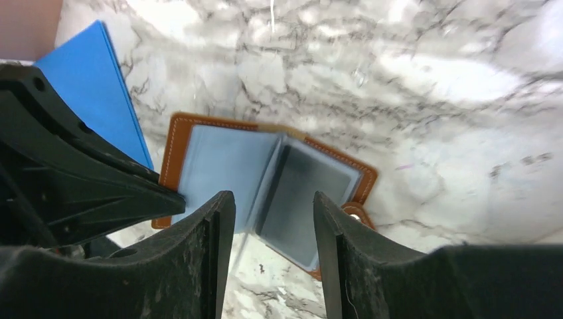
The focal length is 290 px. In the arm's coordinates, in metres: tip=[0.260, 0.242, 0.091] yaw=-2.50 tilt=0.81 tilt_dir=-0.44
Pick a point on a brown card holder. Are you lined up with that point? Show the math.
Brown card holder: at (184, 121)
Spot straight below the gripper: (316, 172)
Offset right in the picture ≈ -0.065 m
Offset up in the picture ≈ 0.038 m
Picture right, in the arm's axes = (cos(yaw), sin(yaw)) = (cos(-2.50), sin(-2.50)) = (-0.801, -0.598)
Picture up, in the arm's axes = (-sin(yaw), cos(yaw)) = (0.598, -0.801)
Move = offset right × picture right + offset up × picture up = -0.065 × (-0.801, -0.598) + 0.038 × (0.598, -0.801) = (0.075, 0.008) m
Target = tip + move = (0.260, 0.242) + (0.075, 0.008) = (0.335, 0.250) m
Distance to move = √(0.075² + 0.008²) = 0.075 m
Lined up (within 0.02 m)? 0.075 ≥ 0.02, so no
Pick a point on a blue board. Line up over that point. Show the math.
Blue board: at (79, 68)
Spot straight below the gripper: (316, 172)
Offset right in the picture ≈ -0.268 m
Offset up in the picture ≈ 0.091 m
Picture right, in the arm's axes = (cos(yaw), sin(yaw)) = (cos(-2.50), sin(-2.50)) = (-0.801, -0.598)
Picture up, in the arm's axes = (-sin(yaw), cos(yaw)) = (0.598, -0.801)
Move = offset right × picture right + offset up × picture up = -0.268 × (-0.801, -0.598) + 0.091 × (0.598, -0.801) = (0.269, 0.087) m
Target = tip + move = (0.260, 0.242) + (0.269, 0.087) = (0.529, 0.329) m
Distance to move = √(0.269² + 0.087²) = 0.283 m
Lined up to begin with (within 0.02 m)? 0.283 ≥ 0.02, so no
